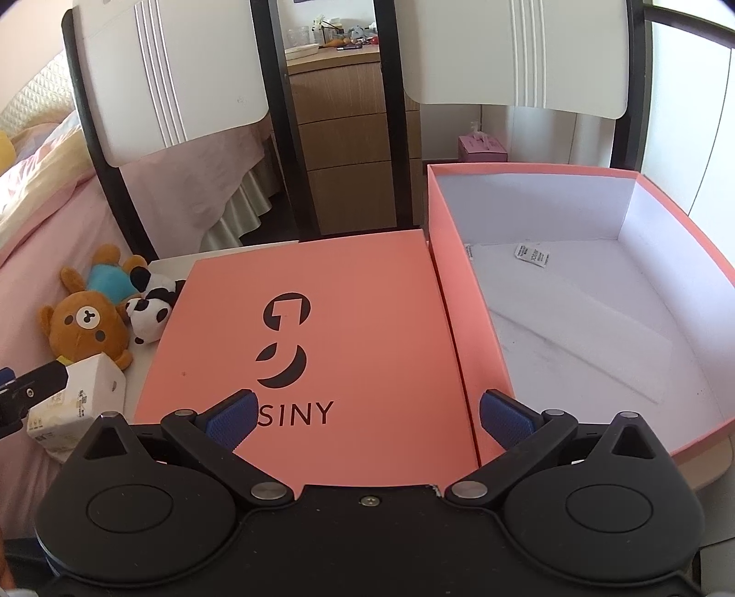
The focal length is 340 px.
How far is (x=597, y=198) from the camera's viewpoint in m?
0.356

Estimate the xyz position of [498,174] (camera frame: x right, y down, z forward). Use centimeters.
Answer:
(13.9, -14.9, 34.2)

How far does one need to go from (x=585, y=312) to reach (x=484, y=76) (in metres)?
0.282

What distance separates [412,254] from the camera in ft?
1.209

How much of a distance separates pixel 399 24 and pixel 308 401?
375 millimetres

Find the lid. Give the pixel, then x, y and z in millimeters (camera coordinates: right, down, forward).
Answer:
[322, 340], at (-45, 28, 302)

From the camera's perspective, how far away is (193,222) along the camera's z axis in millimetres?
642

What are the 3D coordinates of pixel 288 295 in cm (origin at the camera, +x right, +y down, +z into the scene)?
(-8.7, -1.4, 34.5)

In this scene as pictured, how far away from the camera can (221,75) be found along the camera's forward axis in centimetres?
30.6

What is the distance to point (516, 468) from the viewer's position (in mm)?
61

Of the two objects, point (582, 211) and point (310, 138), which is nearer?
point (582, 211)

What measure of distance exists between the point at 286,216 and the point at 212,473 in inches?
40.72

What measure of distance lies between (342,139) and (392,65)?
1.833ft

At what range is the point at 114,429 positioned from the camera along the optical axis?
68 millimetres

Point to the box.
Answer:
(464,322)

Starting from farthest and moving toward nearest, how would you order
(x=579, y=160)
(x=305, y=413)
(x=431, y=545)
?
(x=579, y=160)
(x=305, y=413)
(x=431, y=545)

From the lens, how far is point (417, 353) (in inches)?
11.05

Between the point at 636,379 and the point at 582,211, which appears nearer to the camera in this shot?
the point at 636,379

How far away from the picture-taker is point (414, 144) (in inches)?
32.56
